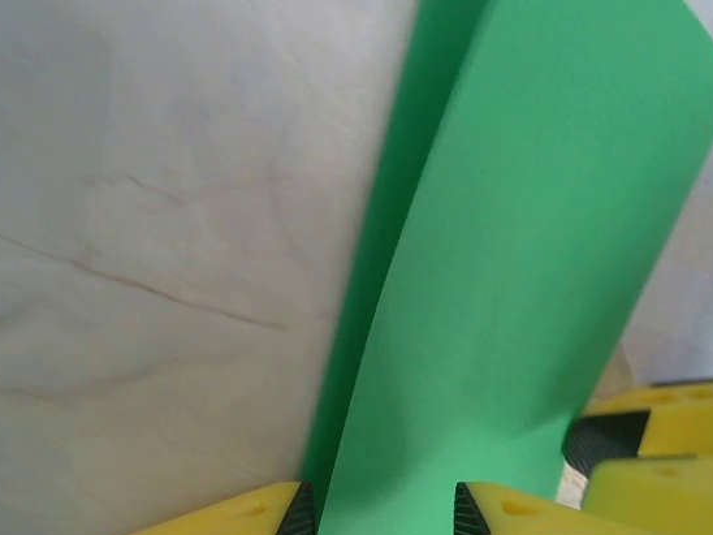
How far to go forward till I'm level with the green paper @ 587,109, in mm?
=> 50 mm
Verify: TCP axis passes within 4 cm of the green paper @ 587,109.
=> no
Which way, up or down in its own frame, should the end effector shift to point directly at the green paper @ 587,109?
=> up
